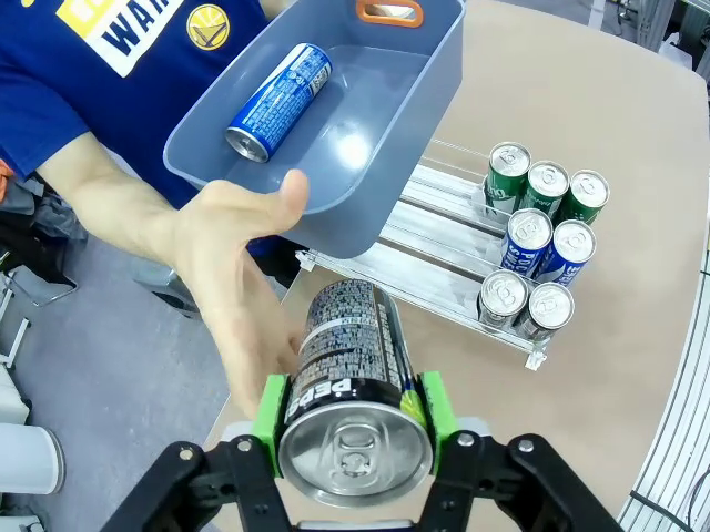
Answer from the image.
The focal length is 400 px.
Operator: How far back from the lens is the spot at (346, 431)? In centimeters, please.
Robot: 11.1
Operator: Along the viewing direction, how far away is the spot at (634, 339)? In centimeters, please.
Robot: 46.7
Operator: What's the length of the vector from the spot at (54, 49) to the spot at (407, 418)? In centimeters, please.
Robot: 45.9
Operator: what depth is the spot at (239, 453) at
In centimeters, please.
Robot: 9.6
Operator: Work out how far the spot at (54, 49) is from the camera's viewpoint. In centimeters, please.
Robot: 28.2
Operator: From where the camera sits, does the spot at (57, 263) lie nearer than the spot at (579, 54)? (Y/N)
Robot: N
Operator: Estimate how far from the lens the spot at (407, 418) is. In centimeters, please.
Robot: 11.0
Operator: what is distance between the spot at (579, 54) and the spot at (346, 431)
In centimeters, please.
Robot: 85.8
